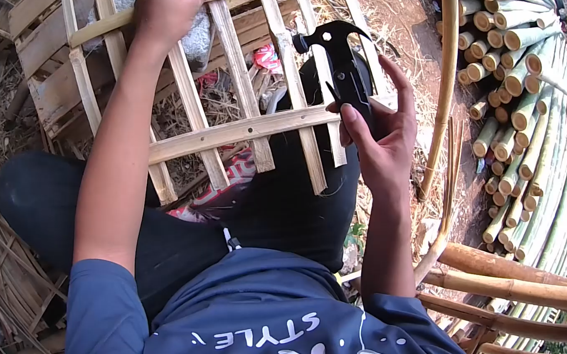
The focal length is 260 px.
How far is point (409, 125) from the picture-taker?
0.238m

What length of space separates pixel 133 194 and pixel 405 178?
298 mm

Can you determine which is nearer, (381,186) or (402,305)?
(381,186)

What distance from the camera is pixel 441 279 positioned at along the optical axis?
766 millimetres

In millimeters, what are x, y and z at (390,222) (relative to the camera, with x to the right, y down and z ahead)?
(129, 55, 286)

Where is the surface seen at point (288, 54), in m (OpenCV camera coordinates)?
(0.011, -0.161, 0.311)

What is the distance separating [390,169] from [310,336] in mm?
202

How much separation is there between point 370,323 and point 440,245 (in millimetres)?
527

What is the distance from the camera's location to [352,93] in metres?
0.243

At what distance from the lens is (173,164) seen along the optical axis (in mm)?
711

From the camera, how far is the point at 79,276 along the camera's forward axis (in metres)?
0.183

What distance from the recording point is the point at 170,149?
294 mm

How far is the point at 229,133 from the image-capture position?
30.8 centimetres

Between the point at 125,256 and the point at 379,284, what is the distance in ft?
1.119

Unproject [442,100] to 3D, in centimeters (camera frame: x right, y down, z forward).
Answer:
(50.8, -23.0, 66.3)

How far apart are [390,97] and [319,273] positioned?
2.550 feet

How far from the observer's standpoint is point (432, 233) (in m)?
0.992

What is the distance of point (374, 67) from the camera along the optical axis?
2.867ft

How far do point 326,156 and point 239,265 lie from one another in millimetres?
199

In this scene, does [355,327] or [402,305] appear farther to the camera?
[402,305]
